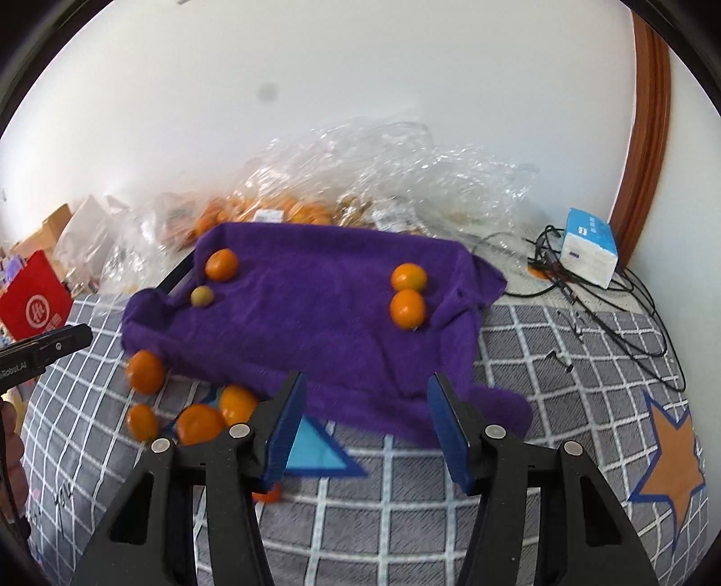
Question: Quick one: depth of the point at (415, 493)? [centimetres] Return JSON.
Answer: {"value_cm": 15.1}

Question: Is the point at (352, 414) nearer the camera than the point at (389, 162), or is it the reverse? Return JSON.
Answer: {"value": "point at (352, 414)"}

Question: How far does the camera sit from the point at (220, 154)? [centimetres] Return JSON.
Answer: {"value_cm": 40.2}

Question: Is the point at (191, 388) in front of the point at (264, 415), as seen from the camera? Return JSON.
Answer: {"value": false}

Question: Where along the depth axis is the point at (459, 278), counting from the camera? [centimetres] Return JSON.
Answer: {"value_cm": 25.7}

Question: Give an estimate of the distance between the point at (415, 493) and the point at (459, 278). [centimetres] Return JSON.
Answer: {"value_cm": 19.2}

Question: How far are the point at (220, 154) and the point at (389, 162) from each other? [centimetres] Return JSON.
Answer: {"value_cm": 31.1}

